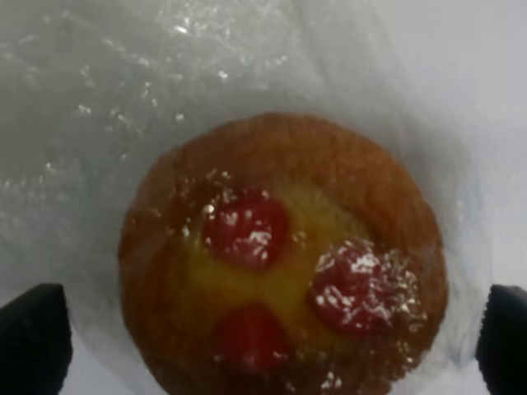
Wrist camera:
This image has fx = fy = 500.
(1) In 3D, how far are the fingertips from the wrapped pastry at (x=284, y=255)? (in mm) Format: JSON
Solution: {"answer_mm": 22}
